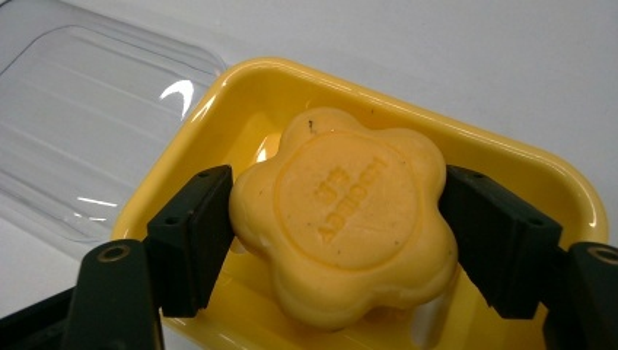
**Question:** Check whether the distance from the camera to the yellow dish located at (509, 156) is below 200 mm. Return a boolean.
**Answer:** true

**Question:** Looking at this photo, what's the depth of the flower-shaped orange-yellow soap bar located at (346, 212)?
**Answer:** 81 mm

**Question:** What's the distance from my viewpoint to pixel (161, 148)?
**Answer:** 145 mm

**Question:** Guess how far pixel (70, 180) is from the lens.
**Answer:** 141 mm

**Question:** Which is at less depth: pixel (382, 293) or pixel (309, 35)?
**Answer:** pixel (382, 293)

**Question:** Checking: how far is pixel (146, 247) from my camera right now?
**Answer:** 65 mm

**Question:** What's the z-distance of pixel (158, 57) from the camera?
**Answer:** 167 mm

**Question:** Estimate the camera's range to pixel (193, 282).
**Answer:** 67 mm

